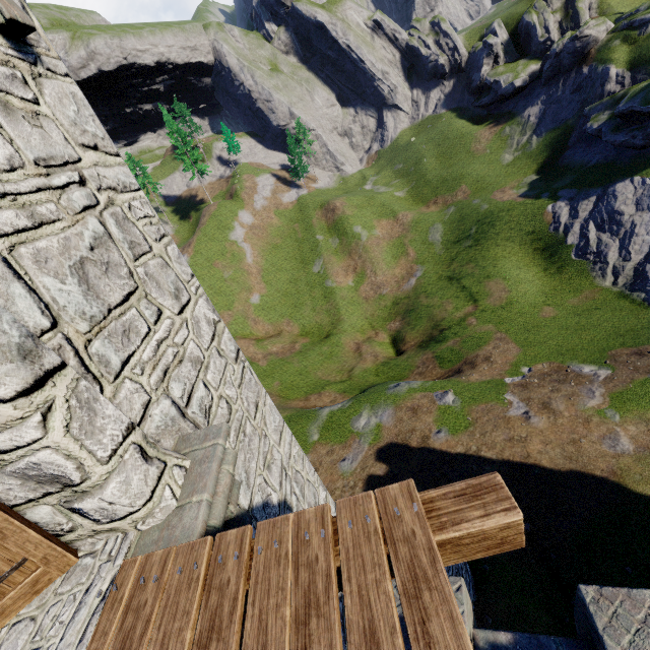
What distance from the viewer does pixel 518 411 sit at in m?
22.0

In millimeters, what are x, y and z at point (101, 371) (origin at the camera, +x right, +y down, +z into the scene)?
(-1818, 375, 2639)

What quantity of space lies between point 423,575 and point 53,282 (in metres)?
3.13

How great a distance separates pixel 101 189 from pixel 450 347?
35.0 metres

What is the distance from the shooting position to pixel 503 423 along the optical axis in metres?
21.7

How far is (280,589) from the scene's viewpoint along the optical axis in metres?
1.79

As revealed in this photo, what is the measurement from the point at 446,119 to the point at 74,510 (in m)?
79.0

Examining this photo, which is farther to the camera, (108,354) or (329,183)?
(329,183)

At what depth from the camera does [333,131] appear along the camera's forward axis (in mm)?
71812

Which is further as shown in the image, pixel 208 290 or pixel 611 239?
pixel 208 290

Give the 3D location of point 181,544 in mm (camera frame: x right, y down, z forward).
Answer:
(-982, 1502, 2221)

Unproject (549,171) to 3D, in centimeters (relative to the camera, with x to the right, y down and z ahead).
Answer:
(3132, -2142, 4525)

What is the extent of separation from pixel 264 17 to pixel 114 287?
322 ft

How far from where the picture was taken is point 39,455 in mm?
1975

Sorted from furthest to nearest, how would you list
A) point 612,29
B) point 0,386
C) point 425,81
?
point 425,81, point 612,29, point 0,386

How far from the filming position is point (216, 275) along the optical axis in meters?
52.4

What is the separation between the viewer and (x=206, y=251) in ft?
179

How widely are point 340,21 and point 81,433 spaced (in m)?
89.6

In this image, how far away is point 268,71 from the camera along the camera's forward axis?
68.8 meters

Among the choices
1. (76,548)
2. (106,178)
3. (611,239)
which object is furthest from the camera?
(611,239)

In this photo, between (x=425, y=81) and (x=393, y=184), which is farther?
(x=425, y=81)

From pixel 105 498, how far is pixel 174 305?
231cm

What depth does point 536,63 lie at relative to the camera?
177 feet
